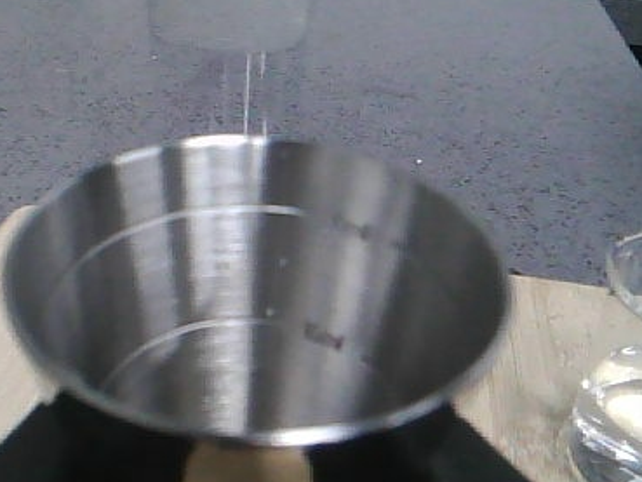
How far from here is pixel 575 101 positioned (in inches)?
20.26

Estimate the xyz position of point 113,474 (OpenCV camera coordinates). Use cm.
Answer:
(-1.9, 2.1, 8.0)

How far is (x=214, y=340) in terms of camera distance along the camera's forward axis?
0.122 meters

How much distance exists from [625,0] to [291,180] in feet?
2.230

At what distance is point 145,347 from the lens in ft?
0.375

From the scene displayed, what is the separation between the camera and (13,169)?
1.271ft

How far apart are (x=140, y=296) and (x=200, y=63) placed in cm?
42.7

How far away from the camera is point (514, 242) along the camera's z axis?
0.376 meters

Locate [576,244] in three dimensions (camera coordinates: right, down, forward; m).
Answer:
(0.108, 0.001, 0.379)

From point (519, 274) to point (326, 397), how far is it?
248 mm

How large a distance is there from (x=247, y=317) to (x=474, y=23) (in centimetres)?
54.8

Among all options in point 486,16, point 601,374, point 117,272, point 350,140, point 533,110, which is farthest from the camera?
point 486,16

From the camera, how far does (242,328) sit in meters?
0.122

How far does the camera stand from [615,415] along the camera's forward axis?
245 mm

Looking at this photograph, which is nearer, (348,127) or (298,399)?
(298,399)

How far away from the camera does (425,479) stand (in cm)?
8.5

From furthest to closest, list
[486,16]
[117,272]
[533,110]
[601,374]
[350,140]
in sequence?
1. [486,16]
2. [533,110]
3. [350,140]
4. [601,374]
5. [117,272]

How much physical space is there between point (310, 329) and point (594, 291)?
22.2 centimetres

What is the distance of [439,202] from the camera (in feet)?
0.335

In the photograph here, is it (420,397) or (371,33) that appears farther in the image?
(371,33)

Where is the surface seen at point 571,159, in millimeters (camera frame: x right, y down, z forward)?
(127, -42, 449)

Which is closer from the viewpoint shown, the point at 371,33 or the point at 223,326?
the point at 223,326

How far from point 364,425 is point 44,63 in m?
0.473
